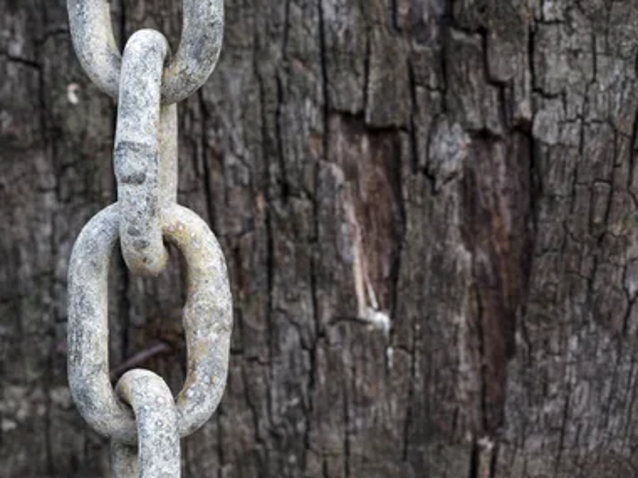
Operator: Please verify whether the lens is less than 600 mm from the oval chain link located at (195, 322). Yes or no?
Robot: Yes.
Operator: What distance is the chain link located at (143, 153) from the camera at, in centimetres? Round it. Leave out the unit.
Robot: 31
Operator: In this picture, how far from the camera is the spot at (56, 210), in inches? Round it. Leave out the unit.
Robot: 17
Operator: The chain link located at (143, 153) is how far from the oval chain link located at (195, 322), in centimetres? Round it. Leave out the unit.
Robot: 4
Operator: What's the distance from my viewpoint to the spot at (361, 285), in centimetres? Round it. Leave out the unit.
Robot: 43
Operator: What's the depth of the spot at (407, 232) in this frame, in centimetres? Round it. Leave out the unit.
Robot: 43
